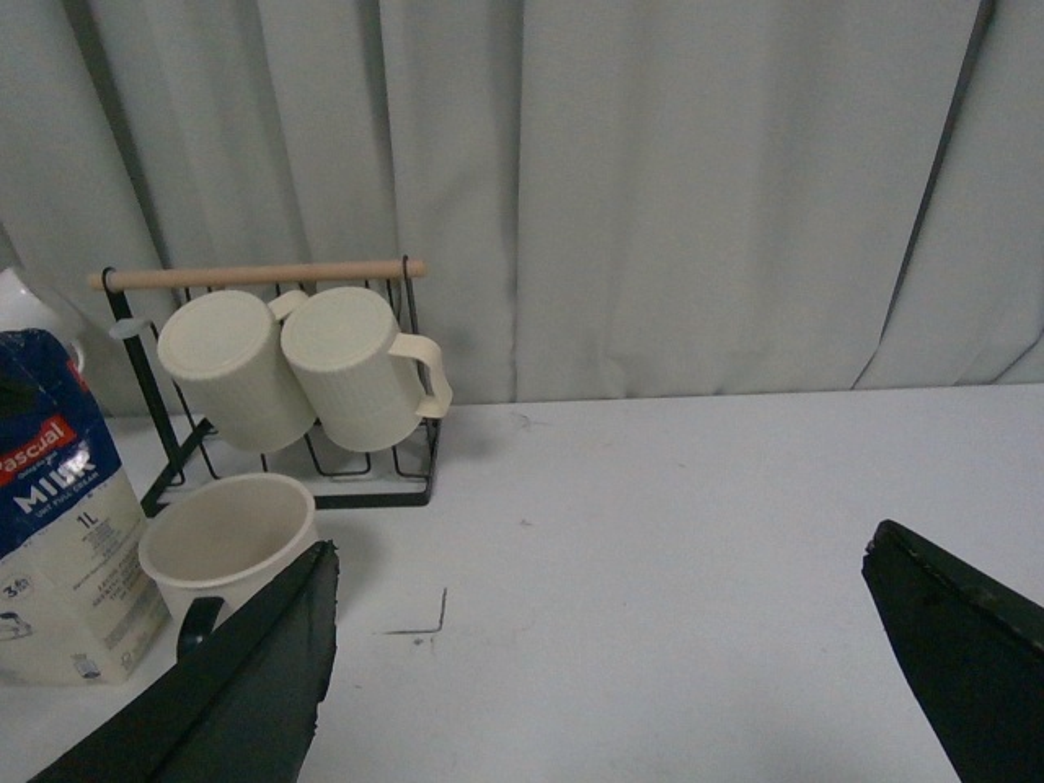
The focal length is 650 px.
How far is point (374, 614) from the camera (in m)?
0.42
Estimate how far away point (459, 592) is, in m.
0.43
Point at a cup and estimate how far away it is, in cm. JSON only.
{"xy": [229, 539], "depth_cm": 41.4}
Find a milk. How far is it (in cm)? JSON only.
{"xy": [57, 514], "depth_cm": 33.1}
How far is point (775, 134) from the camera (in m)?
0.48
